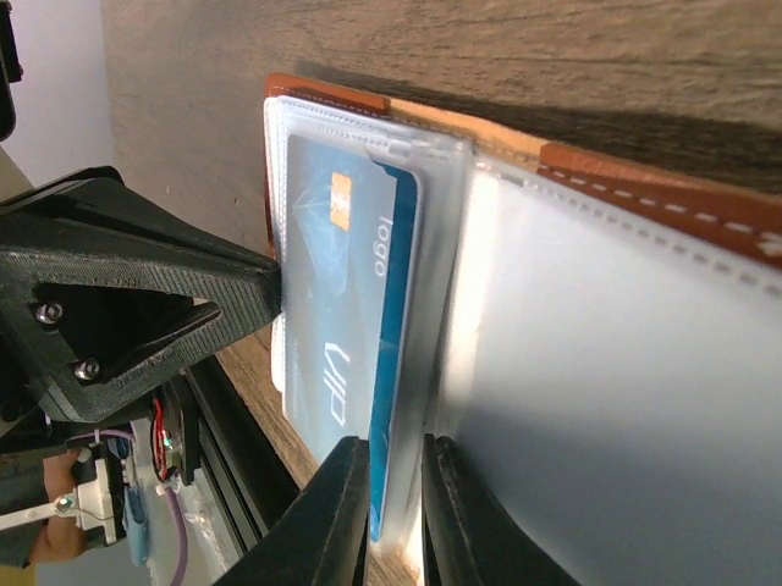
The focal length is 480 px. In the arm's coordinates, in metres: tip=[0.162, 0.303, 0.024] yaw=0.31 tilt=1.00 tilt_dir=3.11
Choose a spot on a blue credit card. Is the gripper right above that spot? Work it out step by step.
Blue credit card: at (351, 204)
Spot straight below the gripper: (412, 459)
Error right in the picture ~ -0.017 m
Error up in the picture ~ 0.052 m
Picture right, in the arm's axes = (cos(yaw), sin(yaw)) = (cos(0.31), sin(0.31)) = (0.952, 0.305)
Picture up, in the arm's axes = (-sin(yaw), cos(yaw)) = (-0.305, 0.952)
Move = error right * picture right + error up * picture up = -0.017 * (0.952, 0.305) + 0.052 * (-0.305, 0.952) = (-0.032, 0.044) m
Target = tip + move = (0.162, 0.303) + (-0.032, 0.044) = (0.130, 0.347) m
Length of the move = sqrt((-0.032)**2 + 0.044**2) = 0.054 m
Lined up (within 0.02 m)? 0.054 >= 0.02, so no
